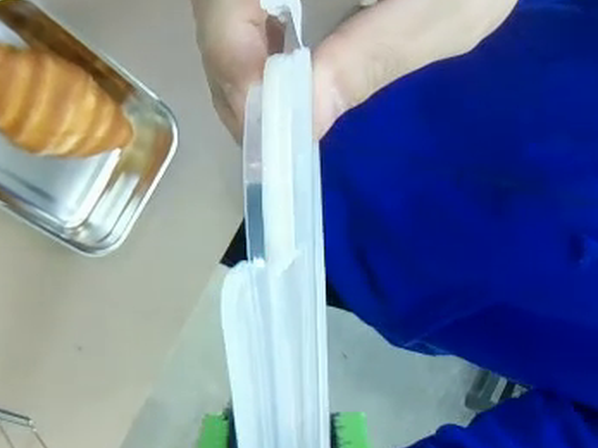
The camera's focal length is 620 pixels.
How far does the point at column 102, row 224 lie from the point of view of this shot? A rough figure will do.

492 mm.

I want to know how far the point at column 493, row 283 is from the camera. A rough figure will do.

464 mm.

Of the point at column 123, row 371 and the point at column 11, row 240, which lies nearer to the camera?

The point at column 11, row 240.

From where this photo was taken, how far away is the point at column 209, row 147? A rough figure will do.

558 mm.

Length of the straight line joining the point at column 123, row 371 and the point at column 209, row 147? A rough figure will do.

219 mm.

